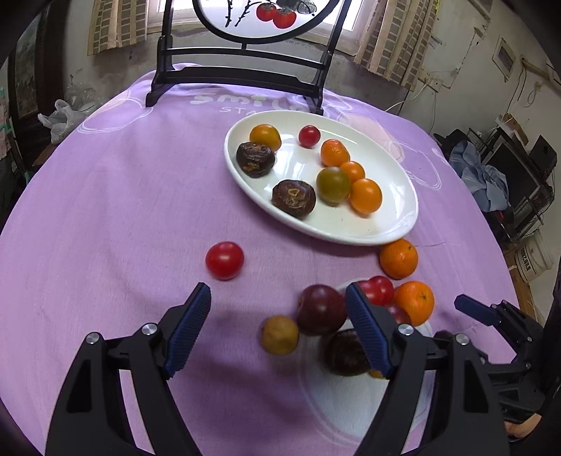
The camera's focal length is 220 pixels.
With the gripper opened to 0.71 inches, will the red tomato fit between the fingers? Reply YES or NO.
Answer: NO
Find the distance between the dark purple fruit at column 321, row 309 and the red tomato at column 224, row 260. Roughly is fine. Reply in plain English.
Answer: Somewhere around 3 inches.
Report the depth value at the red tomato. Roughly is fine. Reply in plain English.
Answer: Roughly 6 inches from the viewpoint.
